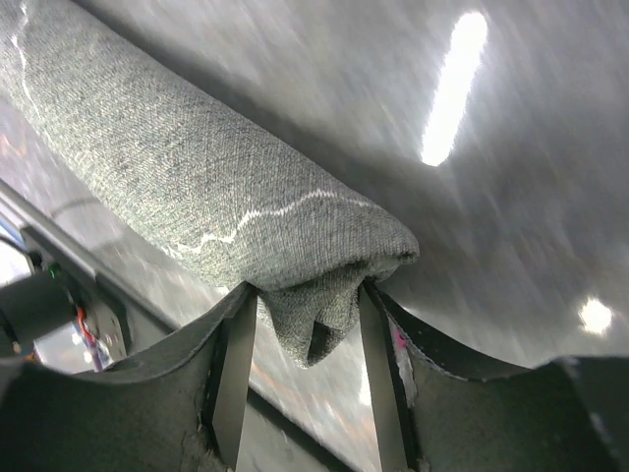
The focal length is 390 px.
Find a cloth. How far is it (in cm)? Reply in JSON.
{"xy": [212, 189], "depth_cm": 13.7}
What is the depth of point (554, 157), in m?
0.097
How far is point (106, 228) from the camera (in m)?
0.294
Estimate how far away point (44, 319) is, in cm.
34.6
